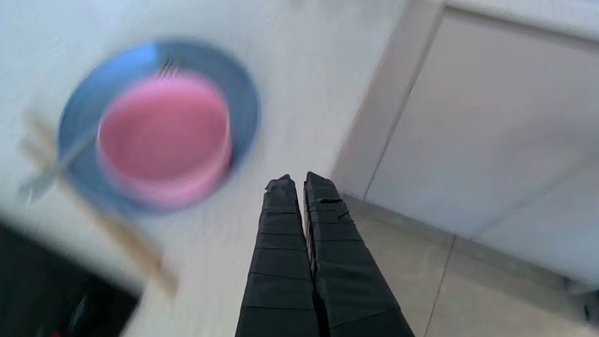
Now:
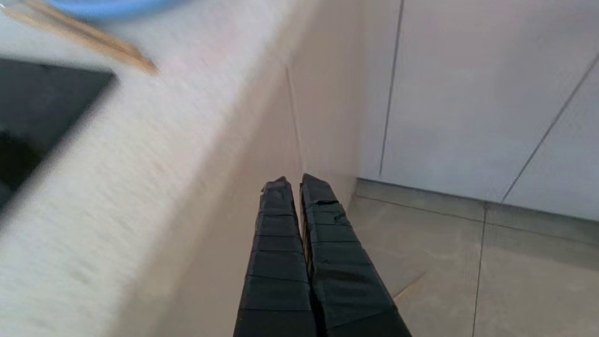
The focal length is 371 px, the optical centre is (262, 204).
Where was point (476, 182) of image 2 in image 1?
[450, 220]
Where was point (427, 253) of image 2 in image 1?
[395, 273]
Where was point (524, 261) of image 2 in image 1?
[477, 290]
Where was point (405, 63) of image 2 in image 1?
[403, 126]
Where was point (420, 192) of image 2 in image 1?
[400, 212]
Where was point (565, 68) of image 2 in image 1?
[544, 164]
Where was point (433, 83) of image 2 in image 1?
[426, 146]
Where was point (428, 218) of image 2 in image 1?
[402, 239]
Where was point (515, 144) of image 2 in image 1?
[489, 204]
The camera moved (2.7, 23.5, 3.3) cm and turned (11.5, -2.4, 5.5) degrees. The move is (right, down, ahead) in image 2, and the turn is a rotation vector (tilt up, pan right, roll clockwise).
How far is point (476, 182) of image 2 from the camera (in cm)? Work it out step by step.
Match in image 1: (450, 220)
Lens distortion: small
Without the rotation = (450, 220) rotated by (-11.5, 2.4, -5.5) degrees = (479, 277)
Parallax in y = 277 − 182 = 95 px
Pixels from centre = 277 − 204 = 73 px
Depth = (focal length × move down − pixels from centre × move ahead) ÷ parallax = (371 × 23.5 − 73 × 3.3) ÷ 95 = (8718.5 − 240.9) ÷ 95 = 8477.6 ÷ 95 = 89.2 cm
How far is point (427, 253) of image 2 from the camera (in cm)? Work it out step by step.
Match in image 1: (395, 273)
Lens distortion: small
Without the rotation = (395, 273) rotated by (-11.5, 2.4, -5.5) degrees = (431, 341)
Parallax in y = 341 − 253 = 88 px
Pixels from centre = 341 − 204 = 137 px
Depth = (focal length × move down − pixels from centre × move ahead) ÷ parallax = (371 × 23.5 − 137 × 3.3) ÷ 88 = (8718.5 − 452.1) ÷ 88 = 8266.4 ÷ 88 = 93.9 cm
